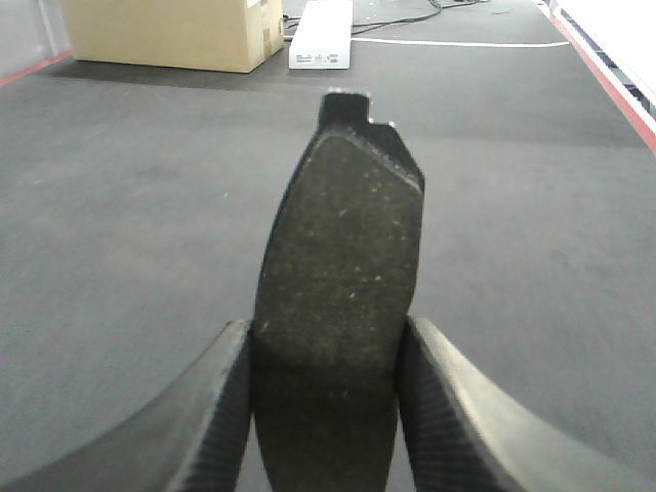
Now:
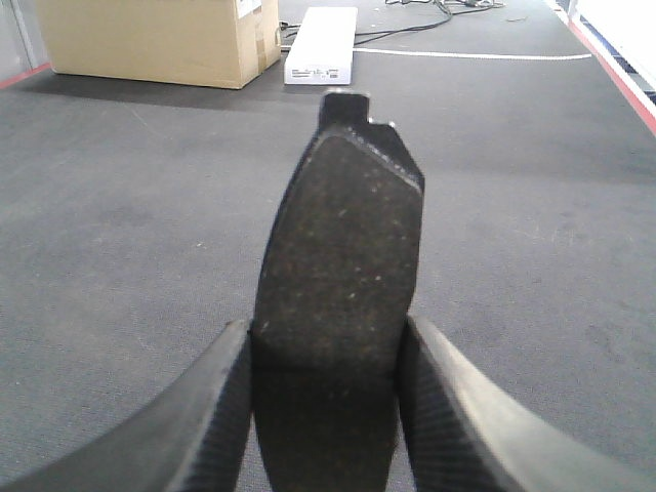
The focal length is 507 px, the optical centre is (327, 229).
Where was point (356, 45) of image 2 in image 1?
[353, 35]
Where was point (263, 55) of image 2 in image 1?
[269, 43]
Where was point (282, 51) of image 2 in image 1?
[285, 41]
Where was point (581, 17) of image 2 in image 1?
[562, 11]
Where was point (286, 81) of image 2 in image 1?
[290, 66]
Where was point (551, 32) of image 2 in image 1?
[533, 23]
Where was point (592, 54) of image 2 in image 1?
[570, 42]
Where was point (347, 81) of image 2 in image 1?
[346, 66]
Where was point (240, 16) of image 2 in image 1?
[248, 6]
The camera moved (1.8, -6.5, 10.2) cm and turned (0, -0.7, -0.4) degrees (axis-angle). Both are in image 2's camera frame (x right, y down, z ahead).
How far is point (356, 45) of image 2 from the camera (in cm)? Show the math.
In image 1: (353, 35)
Lens distortion: small
Without the rotation = (353, 35) rotated by (0, 0.7, 0.4) degrees = (361, 35)
Parallax in y = 35 - 45 = -10 px
Pixels from centre = 35 - 229 = -194 px
Depth = (focal length * move down - pixels from centre * move ahead) / parallax = (507 * (-6.5) - (-194) * 10.2) / (-10) = (-3295.5 - (-1978.8)) / (-10) = -1316.7 / (-10) = 131.7 cm
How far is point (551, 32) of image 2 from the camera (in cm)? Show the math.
In image 1: (533, 23)
Lens distortion: small
Without the rotation = (533, 23) rotated by (0, 0.7, 0.4) degrees = (542, 23)
Parallax in x = 542 - 551 = -9 px, too small to triangulate
Estimated depth ~ 138.7 cm
